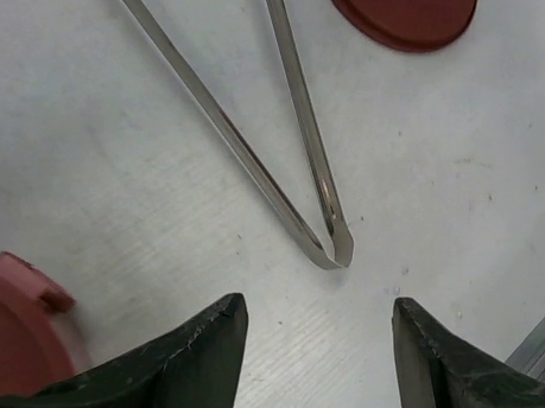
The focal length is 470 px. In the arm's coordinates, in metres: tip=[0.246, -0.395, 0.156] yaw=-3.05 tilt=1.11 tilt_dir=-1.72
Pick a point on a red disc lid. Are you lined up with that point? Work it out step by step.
Red disc lid: at (410, 7)
Going straight down, the gripper lands at: (225, 320)
Error right in the picture ≈ 0.122 m
Error up in the picture ≈ 0.230 m
Picture right, in the arm's axes = (cos(yaw), sin(yaw)) = (cos(-3.05), sin(-3.05)) = (-0.996, -0.091)
Picture up, in the arm's axes = (-sin(yaw), cos(yaw)) = (0.091, -0.996)
Move = error right × picture right + error up × picture up = 0.122 × (-0.996, -0.091) + 0.230 × (0.091, -0.996) = (-0.101, -0.240) m
Target = tip + move = (0.246, -0.395) + (-0.101, -0.240) = (0.145, -0.635) m
Length of the move = √((-0.101)² + (-0.240)²) = 0.260 m
Lined up (within 0.02 m)? 0.260 ≥ 0.02, so no
